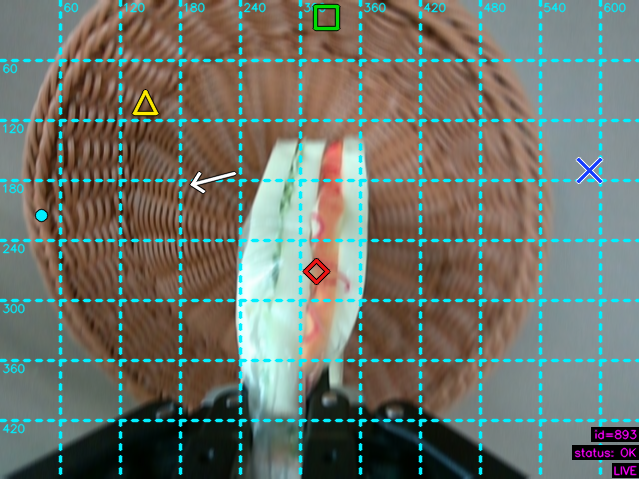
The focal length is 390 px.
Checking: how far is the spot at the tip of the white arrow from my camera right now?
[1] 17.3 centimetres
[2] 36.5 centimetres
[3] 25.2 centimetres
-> [3] 25.2 centimetres
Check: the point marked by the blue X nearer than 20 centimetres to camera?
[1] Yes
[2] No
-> [2] No
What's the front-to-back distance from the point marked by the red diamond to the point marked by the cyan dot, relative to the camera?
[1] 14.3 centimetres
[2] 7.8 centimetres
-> [2] 7.8 centimetres
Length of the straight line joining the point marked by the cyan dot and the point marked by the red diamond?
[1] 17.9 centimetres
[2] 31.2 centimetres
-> [1] 17.9 centimetres
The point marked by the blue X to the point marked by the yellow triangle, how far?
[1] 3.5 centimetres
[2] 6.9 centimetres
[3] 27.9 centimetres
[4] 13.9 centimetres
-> [3] 27.9 centimetres
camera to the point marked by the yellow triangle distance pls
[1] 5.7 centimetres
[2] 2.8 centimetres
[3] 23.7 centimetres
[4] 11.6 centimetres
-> [3] 23.7 centimetres
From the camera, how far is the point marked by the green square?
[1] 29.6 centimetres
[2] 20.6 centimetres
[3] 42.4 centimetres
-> [2] 20.6 centimetres
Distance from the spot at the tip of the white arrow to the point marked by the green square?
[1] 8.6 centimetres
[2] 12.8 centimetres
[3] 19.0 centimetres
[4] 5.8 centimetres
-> [2] 12.8 centimetres
